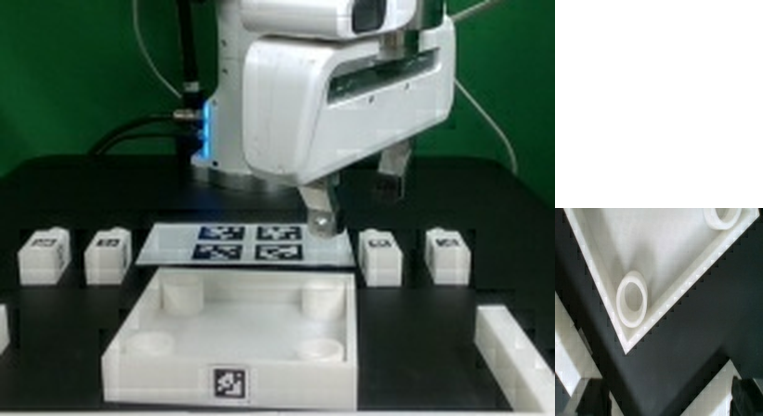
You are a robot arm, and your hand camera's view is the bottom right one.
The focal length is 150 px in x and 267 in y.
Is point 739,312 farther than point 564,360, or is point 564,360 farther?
point 739,312

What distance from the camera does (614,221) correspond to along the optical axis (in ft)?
0.540

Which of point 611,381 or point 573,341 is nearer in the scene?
point 573,341

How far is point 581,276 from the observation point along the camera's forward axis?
174mm

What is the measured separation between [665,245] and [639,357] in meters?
0.089

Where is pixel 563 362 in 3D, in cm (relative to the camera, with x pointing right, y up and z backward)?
(-10.8, -3.3, -16.4)

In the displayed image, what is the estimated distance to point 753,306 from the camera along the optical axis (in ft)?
0.634

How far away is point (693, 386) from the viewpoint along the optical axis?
0.681 ft

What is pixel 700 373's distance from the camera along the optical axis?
205 millimetres

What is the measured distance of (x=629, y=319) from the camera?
0.160 m

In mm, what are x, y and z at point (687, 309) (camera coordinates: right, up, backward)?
(35, 1, -188)

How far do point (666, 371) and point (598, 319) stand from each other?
0.097 meters

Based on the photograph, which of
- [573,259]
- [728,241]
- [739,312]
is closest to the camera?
[728,241]

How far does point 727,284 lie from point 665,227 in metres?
0.088

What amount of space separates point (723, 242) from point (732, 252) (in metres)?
0.041

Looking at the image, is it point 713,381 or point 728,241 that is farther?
point 713,381

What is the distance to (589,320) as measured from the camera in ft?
0.602

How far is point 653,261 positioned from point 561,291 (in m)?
0.111

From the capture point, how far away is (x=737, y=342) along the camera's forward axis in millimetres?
200

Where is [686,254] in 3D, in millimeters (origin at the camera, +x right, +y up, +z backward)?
(31, 37, -174)

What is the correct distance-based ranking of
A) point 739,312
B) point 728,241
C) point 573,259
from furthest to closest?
point 739,312, point 573,259, point 728,241

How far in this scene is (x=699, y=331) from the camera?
0.194 metres

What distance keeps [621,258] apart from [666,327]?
74 mm
